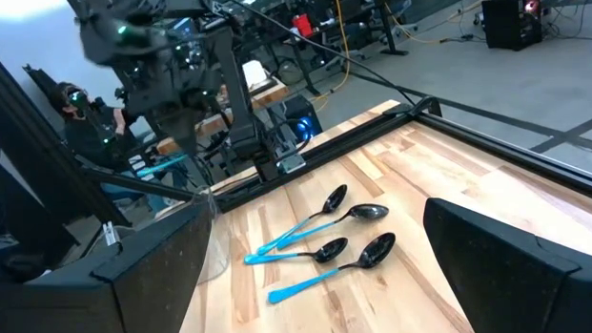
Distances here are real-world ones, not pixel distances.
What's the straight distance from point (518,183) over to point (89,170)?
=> 783 mm
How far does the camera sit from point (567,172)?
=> 423 mm
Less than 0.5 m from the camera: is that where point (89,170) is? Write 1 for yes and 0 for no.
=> 0
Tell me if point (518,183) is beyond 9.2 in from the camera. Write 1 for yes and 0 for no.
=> 1
